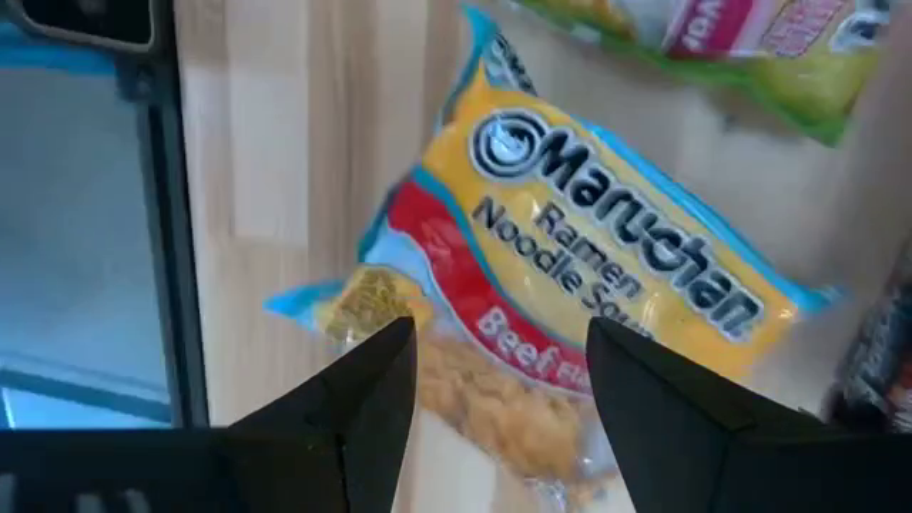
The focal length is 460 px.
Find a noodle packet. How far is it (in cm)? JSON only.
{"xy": [536, 234], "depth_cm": 12.2}
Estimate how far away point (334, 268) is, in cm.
17.9
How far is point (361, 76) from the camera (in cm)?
15.6
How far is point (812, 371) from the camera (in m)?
0.151
